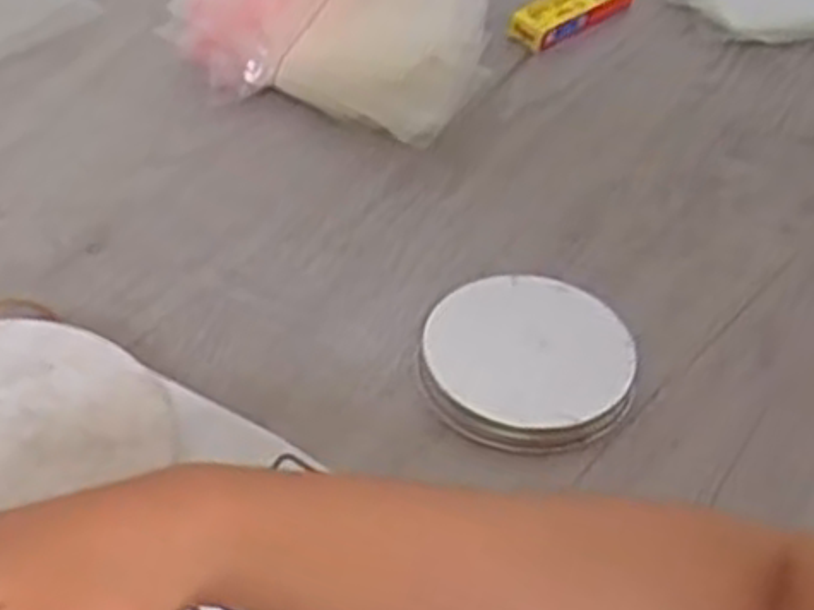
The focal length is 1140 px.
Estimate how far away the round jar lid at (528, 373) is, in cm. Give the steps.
Endpoints: (418, 362), (637, 362)
Actual span ≈ 9.4 cm
Span in pixels = 637 - 418 = 219 px
Distance from the camera = focal length * actual span / span in pixels = 1140 * 9.4 / 219 = 48.9 cm
